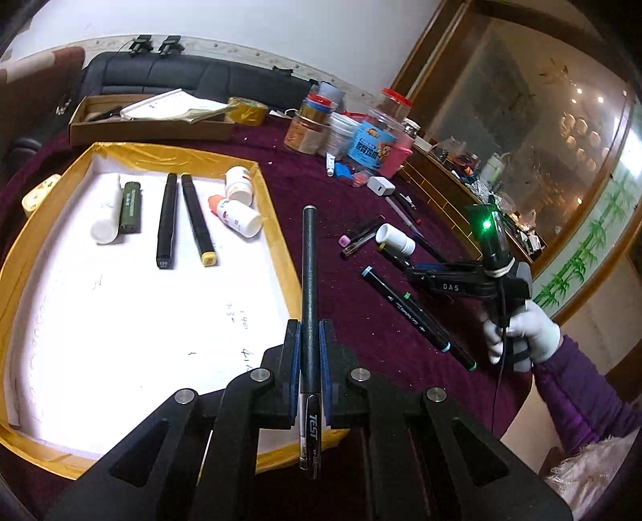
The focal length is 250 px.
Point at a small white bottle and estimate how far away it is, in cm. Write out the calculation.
Pixel: (232, 212)
Edges: (227, 225), (241, 202)
Span in pixels = sqrt((241 - 227)**2 + (225 - 202)**2) = 27 px
True span ~ 2.7 cm
Depth = focal length * true span / span in pixels = 250 * 2.7 / 27 = 25.0 cm
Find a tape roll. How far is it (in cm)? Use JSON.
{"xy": [248, 113], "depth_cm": 50.9}
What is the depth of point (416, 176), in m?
1.233
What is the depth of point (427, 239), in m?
0.487
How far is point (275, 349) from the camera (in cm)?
9.5
